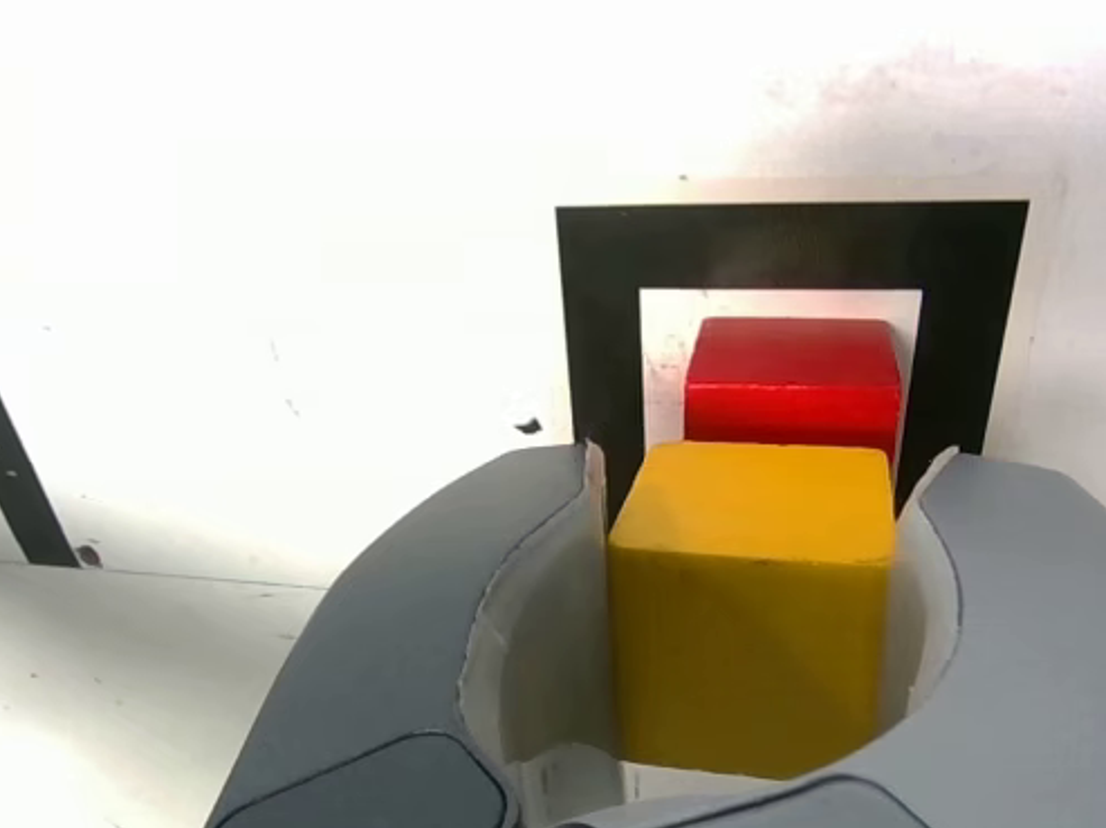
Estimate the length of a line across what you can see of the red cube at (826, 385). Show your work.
Actual size ≈ 4.1 cm
Endpoints: (689, 368), (904, 396)
Size in pixels = √((904 - 689)² + (396 - 368)²) = 217 px
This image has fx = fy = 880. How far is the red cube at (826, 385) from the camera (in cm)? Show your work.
Distance = focal length · actual size / size in pixels = 880 · 4.1 / 217 = 16.6 cm
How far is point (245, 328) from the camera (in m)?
0.223
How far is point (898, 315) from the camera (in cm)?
19.0
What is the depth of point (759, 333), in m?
0.187
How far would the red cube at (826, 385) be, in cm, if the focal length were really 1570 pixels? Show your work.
Distance = focal length · actual size / size in pixels = 1570 · 4.1 / 217 = 29.7 cm
